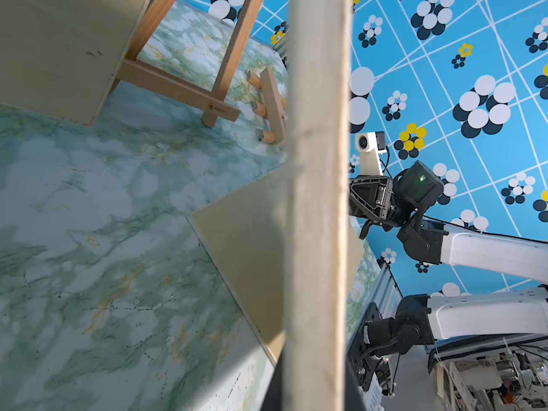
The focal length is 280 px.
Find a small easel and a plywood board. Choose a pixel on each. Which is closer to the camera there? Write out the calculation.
Small easel: at (272, 110), depth ≈ 65.3 cm
Plywood board: at (12, 29), depth ≈ 19.5 cm
Depths: 19.5 < 65.3
Answer: plywood board
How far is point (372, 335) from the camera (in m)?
0.585
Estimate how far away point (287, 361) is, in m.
0.053
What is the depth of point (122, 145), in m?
0.344
